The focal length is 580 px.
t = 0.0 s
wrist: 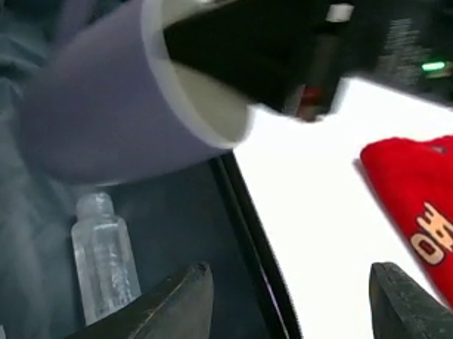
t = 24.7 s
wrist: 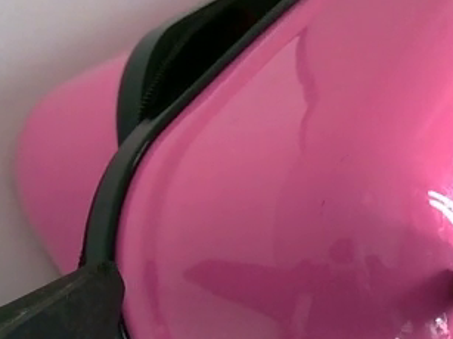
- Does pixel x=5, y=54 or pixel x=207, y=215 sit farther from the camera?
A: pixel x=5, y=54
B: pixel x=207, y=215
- A
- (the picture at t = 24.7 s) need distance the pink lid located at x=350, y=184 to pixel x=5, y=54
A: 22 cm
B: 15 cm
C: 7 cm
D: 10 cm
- A
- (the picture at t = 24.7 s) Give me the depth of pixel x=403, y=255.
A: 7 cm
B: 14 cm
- B
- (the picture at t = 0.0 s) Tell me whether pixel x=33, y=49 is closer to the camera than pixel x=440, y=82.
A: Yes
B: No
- B
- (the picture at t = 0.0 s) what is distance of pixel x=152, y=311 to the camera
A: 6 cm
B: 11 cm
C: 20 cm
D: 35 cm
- B
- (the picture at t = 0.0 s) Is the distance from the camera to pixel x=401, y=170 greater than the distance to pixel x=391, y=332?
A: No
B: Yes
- B
